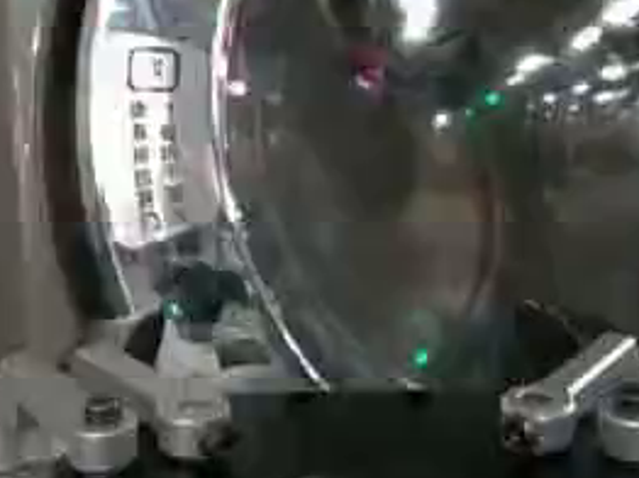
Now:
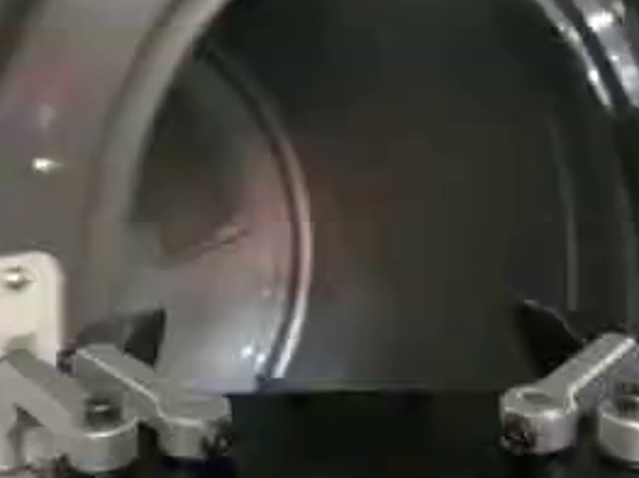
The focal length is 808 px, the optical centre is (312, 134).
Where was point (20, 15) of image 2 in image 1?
out of view
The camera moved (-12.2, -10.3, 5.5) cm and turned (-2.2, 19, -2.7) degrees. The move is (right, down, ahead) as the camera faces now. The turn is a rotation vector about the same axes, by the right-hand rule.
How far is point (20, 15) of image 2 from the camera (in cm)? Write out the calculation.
Match in image 1: out of view, so can't triangulate
Estimated depth ≈ 32.9 cm
